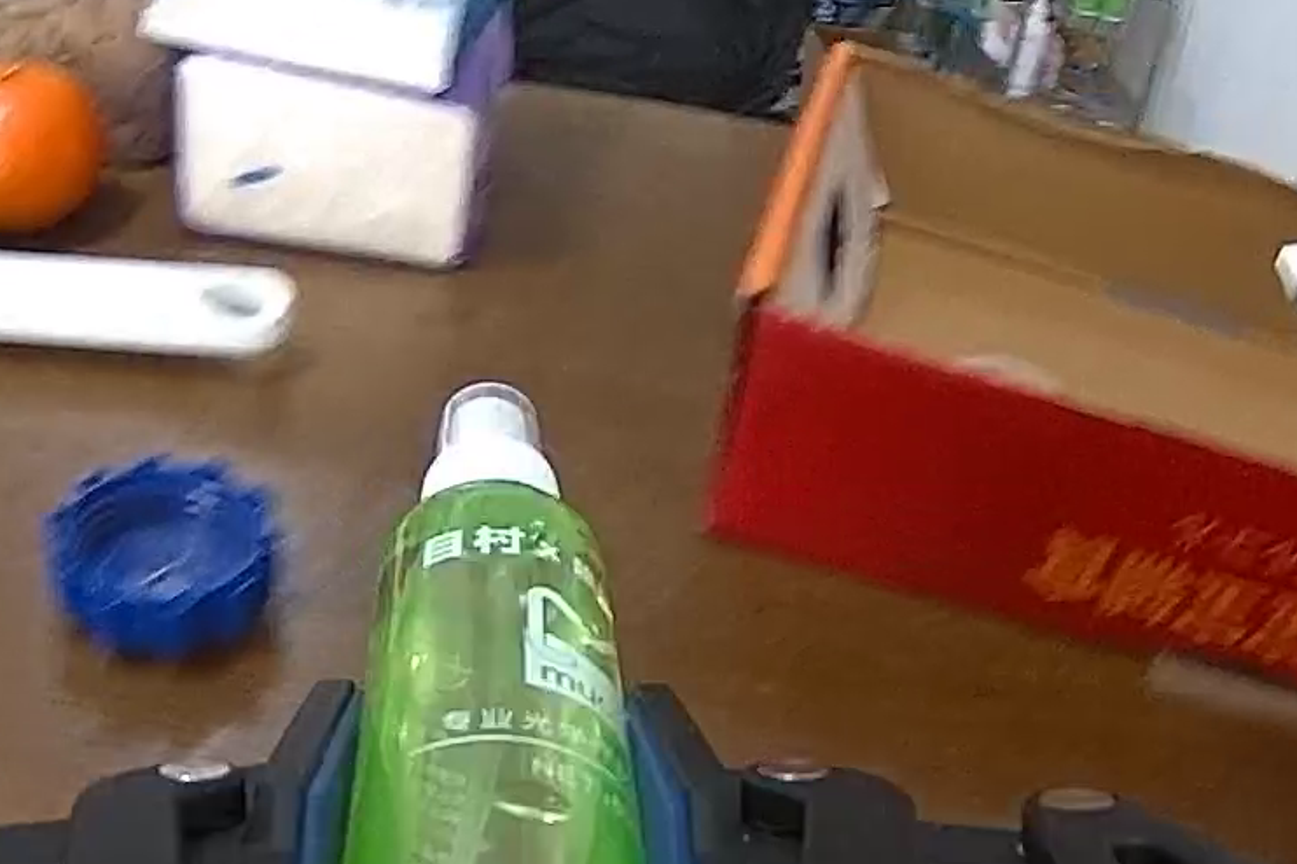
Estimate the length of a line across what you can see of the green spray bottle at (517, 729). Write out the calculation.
Real size ≈ 2.7 cm
Opposite edges: (360, 729), (624, 729)
Apparent size = 624 - 360 = 264 px
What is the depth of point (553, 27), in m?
1.714
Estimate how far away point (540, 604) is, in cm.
14.3
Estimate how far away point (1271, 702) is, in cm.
30.6
